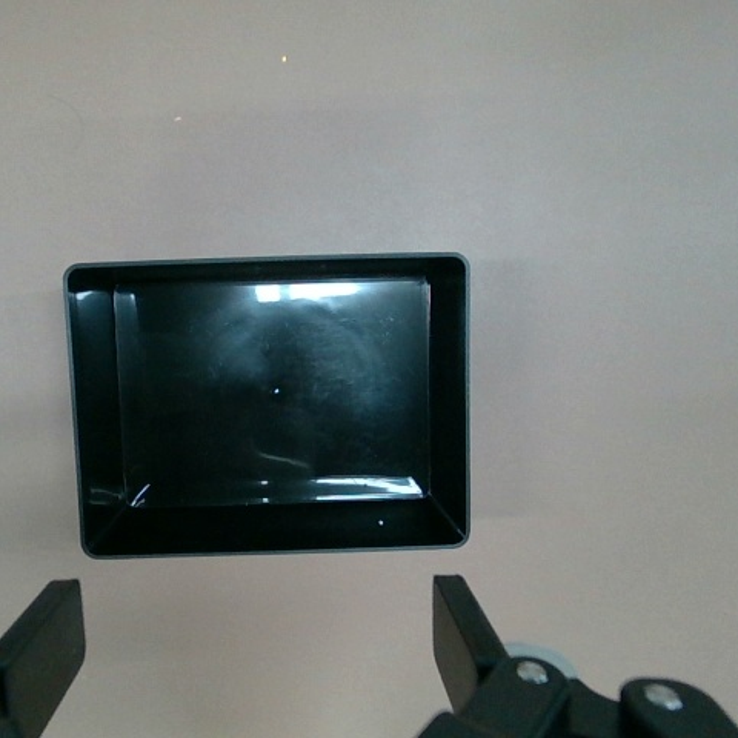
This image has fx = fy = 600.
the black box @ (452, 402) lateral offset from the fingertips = Right by 15.1 centimetres.
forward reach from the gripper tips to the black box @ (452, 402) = 36.0 centimetres.
